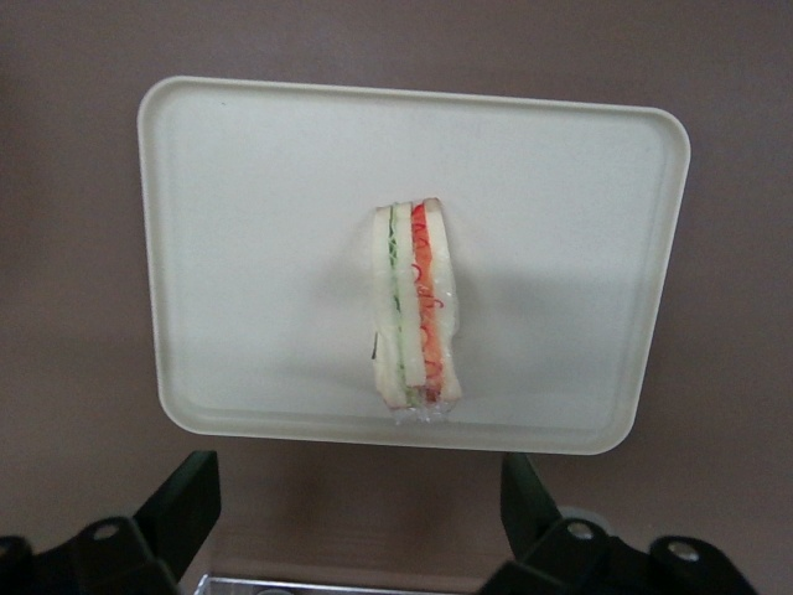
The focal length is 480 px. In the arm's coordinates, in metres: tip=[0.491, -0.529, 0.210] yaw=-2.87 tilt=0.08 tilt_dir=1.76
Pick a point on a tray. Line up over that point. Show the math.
Tray: pixel (248, 248)
Where the gripper would land: (379, 336)
Offset right in the image ≈ -0.099 m
Offset up in the image ≈ 0.045 m
Image right, in the arm's axes = (cos(yaw), sin(yaw)) = (cos(-2.87), sin(-2.87)) = (-0.963, -0.268)
Image up, in the arm's axes = (-sin(yaw), cos(yaw)) = (0.268, -0.963)
Move = offset right · image right + offset up · image up = -0.099 · (-0.963, -0.268) + 0.045 · (0.268, -0.963) = (0.107, -0.017) m
Target = tip + move = (0.491, -0.529) + (0.107, -0.017) = (0.598, -0.546) m
Distance to move = √(0.107² + (-0.017)²) = 0.108 m
Lined up already (within 0.02 m)? 0.108 ≥ 0.02, so no
